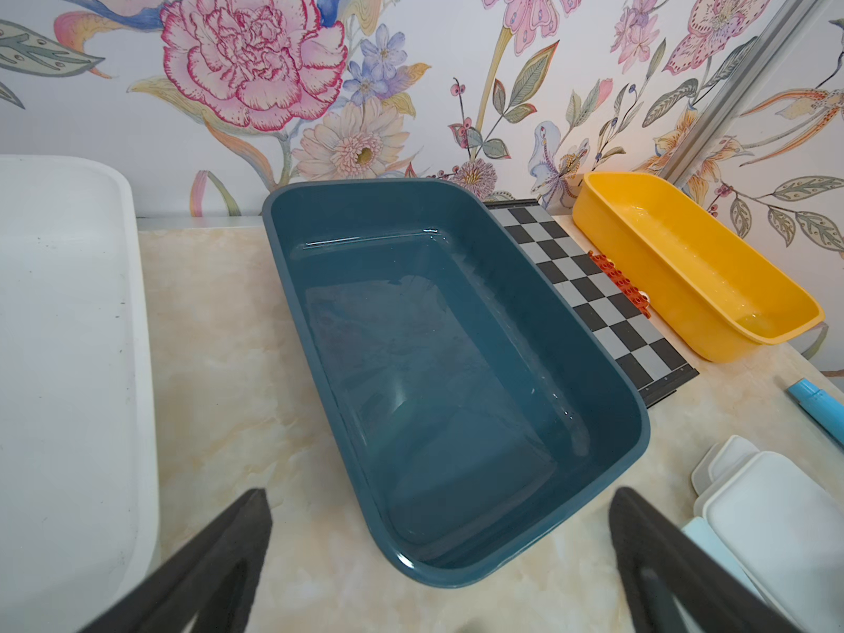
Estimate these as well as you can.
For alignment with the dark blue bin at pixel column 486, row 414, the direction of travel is right.
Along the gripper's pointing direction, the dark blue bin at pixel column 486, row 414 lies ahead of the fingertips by 19 cm.
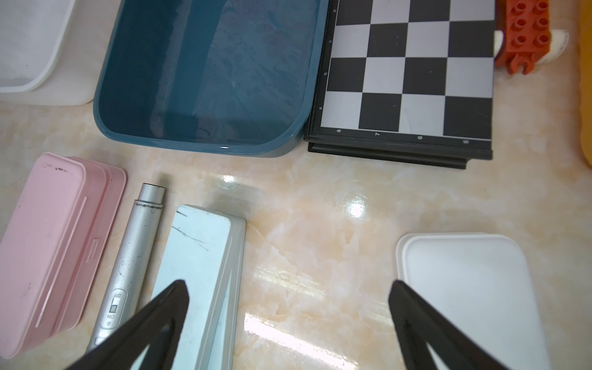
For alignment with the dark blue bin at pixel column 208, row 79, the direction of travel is left.
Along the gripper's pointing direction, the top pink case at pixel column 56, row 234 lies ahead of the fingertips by 11 cm.
